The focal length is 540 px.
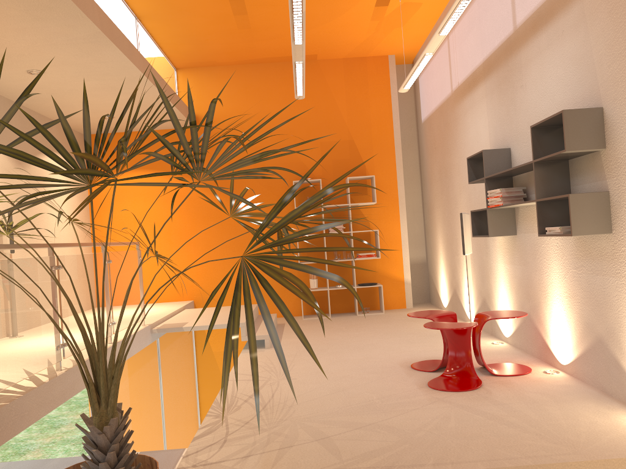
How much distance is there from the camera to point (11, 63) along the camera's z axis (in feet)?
16.3

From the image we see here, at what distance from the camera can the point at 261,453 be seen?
2.97 meters

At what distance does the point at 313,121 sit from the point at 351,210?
1.47 m

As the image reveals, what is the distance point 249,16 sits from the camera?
645 cm

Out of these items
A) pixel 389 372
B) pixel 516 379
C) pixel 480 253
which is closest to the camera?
pixel 516 379

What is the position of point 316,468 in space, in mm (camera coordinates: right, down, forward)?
(17, 1177, 2730)

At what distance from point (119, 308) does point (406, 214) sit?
16.6 feet

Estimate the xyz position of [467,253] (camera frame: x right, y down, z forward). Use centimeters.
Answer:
(161, 20, 567)

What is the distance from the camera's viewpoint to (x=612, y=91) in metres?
3.26

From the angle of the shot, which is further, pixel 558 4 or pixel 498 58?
pixel 498 58

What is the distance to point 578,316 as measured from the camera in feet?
12.7

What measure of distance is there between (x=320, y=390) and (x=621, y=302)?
214 cm

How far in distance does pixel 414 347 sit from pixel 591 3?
334 centimetres

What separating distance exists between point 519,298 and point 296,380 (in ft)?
7.06

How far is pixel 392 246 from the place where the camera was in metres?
8.20

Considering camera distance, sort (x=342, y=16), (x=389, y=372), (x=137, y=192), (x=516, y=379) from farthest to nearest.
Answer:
1. (x=137, y=192)
2. (x=342, y=16)
3. (x=389, y=372)
4. (x=516, y=379)

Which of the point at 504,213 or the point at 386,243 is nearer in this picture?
the point at 504,213

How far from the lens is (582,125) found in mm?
3369

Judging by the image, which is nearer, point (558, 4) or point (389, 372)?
point (558, 4)

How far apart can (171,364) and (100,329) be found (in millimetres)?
4248

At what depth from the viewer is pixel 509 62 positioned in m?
4.77

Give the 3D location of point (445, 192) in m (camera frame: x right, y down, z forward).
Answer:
(1.76, -0.55, 7.16)

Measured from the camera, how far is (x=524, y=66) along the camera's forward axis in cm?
446
